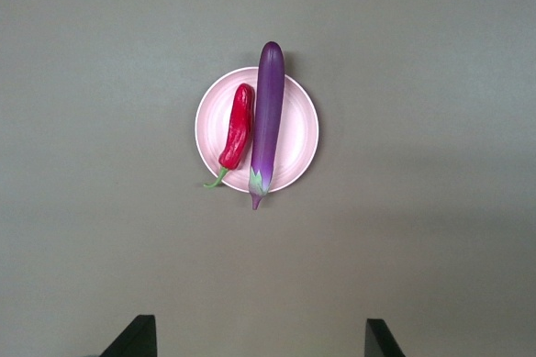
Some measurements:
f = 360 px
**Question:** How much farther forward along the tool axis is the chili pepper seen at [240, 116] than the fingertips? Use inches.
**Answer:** 15.5

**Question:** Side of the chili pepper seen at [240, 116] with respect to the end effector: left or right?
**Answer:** left

